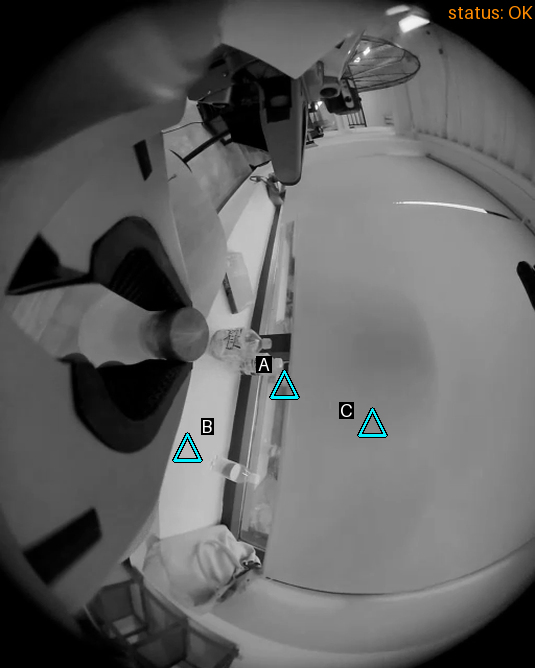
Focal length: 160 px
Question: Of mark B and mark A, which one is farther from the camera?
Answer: mark A

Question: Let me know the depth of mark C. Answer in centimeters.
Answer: 35.1

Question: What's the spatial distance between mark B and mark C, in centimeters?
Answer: 52.6

